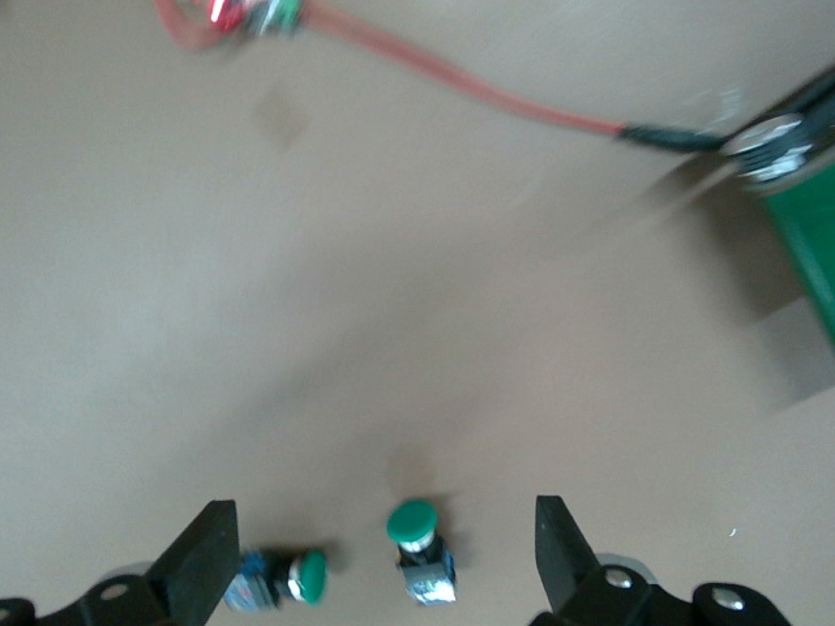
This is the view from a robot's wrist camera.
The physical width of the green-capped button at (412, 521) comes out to 1.5 in.
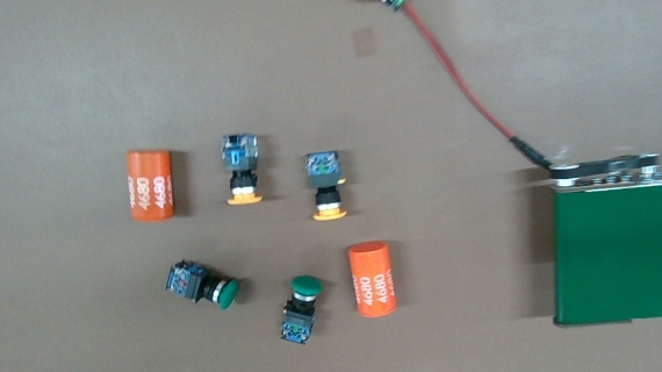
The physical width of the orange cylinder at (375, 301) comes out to 1.8 in.
